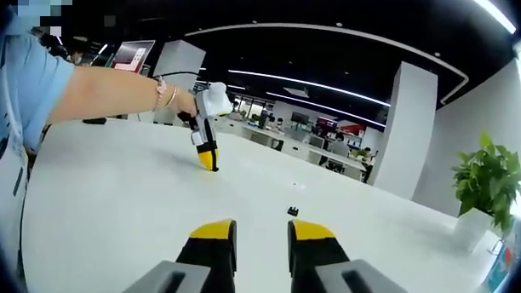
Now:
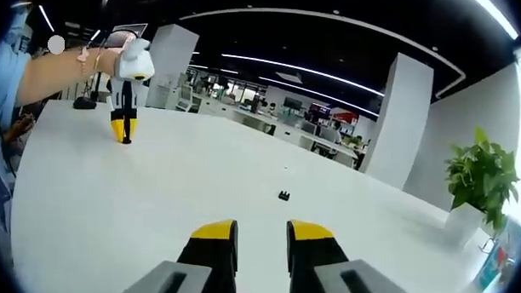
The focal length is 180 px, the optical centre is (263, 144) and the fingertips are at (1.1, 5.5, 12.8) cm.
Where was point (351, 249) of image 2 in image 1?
[354, 253]
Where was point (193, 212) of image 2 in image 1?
[198, 220]
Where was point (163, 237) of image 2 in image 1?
[169, 245]
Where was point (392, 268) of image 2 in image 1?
[398, 276]
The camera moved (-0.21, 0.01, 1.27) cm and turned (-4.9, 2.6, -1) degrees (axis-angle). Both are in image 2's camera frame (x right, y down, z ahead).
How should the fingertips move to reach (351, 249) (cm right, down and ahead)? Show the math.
Match in image 1: (354, 253)
Lens distortion: too large to triangulate
Depth by eye ≈ 21.4 cm
Right of the camera ≈ 13.2 cm
Down from the camera ≈ 15.8 cm
From the fingertips = (right, down, depth) − fingertips = (13.2, 15.8, 21.4) − (1.1, 5.5, 12.8) = (12.1, 10.3, 8.6) cm
Between the fingers? no
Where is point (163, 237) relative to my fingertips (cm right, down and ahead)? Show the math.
Match in image 1: (169, 245)
Lens distortion: too large to triangulate
Depth by eye ≈ 14.3 cm
Right of the camera ≈ -10.1 cm
Down from the camera ≈ 9.4 cm
From the fingertips = (right, down, depth) − fingertips = (-10.1, 9.4, 14.3) − (1.1, 5.5, 12.8) = (-11.2, 3.9, 1.5) cm
Between the fingers? no
